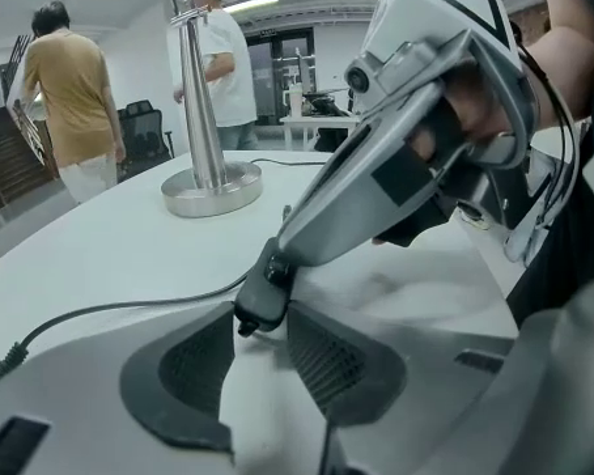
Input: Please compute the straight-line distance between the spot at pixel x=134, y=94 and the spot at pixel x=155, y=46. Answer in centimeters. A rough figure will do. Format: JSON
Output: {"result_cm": 97}
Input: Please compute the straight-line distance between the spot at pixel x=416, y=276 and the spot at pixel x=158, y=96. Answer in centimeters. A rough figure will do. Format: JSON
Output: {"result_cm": 378}
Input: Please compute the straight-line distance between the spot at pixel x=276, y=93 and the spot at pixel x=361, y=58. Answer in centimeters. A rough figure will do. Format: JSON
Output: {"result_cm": 507}
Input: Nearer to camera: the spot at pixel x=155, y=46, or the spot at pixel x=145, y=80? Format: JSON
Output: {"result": "spot at pixel x=155, y=46"}
